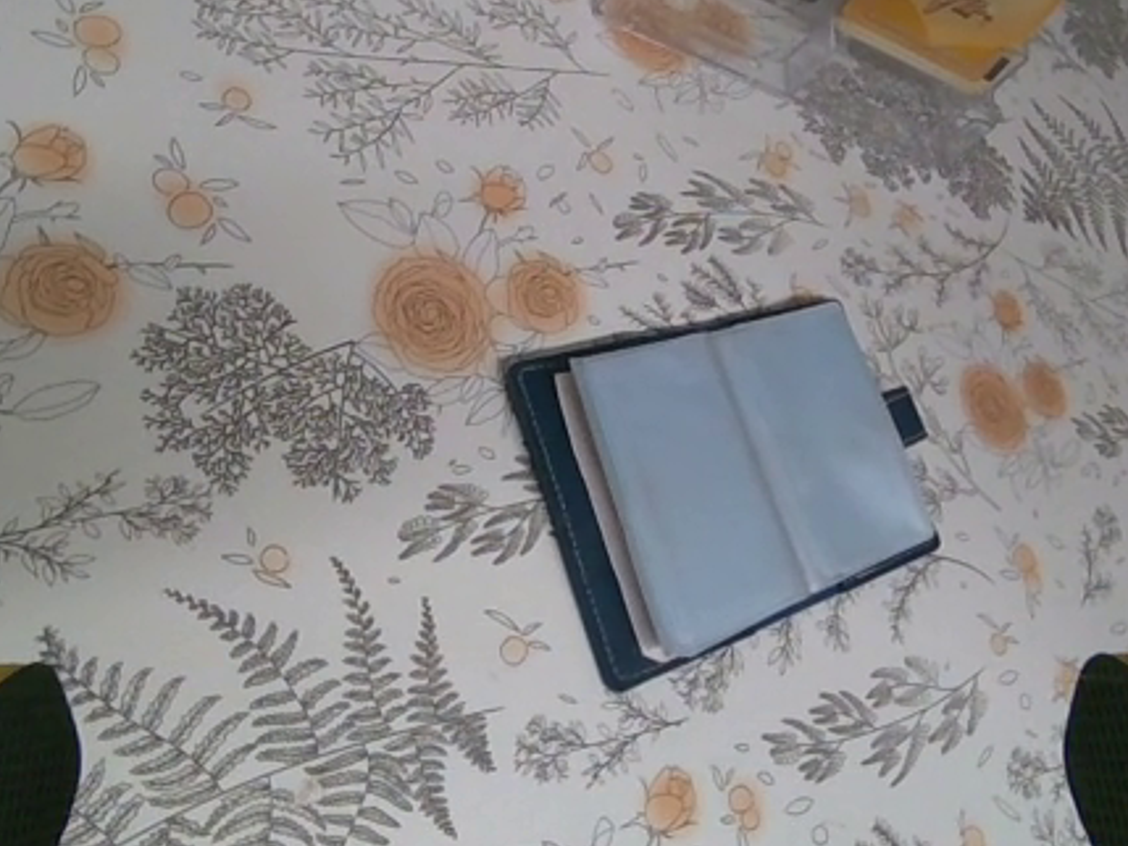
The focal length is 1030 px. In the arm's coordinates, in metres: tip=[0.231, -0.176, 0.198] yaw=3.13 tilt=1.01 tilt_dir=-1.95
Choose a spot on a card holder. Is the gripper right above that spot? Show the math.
Card holder: at (535, 382)
Where the gripper would land: (171, 788)
Offset right in the picture ≈ 0.093 m
Offset up in the picture ≈ 0.118 m
Picture right, in the arm's axes = (cos(yaw), sin(yaw)) = (cos(3.13), sin(3.13)) = (-1.000, 0.012)
Picture up, in the arm's axes = (-sin(yaw), cos(yaw)) = (-0.012, -1.000)
Move = offset right × picture right + offset up × picture up = 0.093 × (-1.000, 0.012) + 0.118 × (-0.012, -1.000) = (-0.094, -0.117) m
Goal = tip + move = (0.231, -0.176) + (-0.094, -0.117) = (0.137, -0.293) m
Length of the move = √((-0.094)² + (-0.117)²) = 0.150 m
Lined up (within 0.02 m)? 0.150 ≥ 0.02, so no
